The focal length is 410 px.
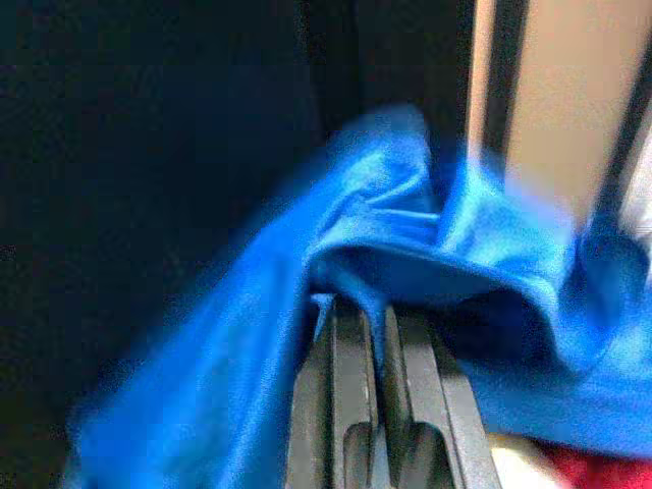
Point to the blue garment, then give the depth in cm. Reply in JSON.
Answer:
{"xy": [408, 256], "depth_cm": 8.4}

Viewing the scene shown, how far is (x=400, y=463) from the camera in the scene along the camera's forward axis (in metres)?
0.067

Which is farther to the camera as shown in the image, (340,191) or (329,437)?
(340,191)

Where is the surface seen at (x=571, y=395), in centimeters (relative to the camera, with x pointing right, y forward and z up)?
(5.8, 9.5, -3.7)

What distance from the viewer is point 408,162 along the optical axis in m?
0.122

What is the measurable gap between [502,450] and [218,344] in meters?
0.070

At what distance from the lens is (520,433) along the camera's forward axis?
0.095m

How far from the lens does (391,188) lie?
0.110 meters

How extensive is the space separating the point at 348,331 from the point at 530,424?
0.053 meters

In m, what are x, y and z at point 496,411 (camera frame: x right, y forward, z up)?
(0.040, 0.094, -0.040)

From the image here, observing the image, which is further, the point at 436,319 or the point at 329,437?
the point at 436,319

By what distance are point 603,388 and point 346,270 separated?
0.067 meters

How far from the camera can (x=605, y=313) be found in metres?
0.102

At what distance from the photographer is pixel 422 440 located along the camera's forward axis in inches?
2.58

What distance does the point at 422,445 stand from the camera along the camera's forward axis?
0.215 feet

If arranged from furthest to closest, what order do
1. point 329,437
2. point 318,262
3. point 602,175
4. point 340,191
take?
point 602,175 → point 340,191 → point 318,262 → point 329,437

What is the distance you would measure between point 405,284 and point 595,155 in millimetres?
950

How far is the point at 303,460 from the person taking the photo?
0.197 feet
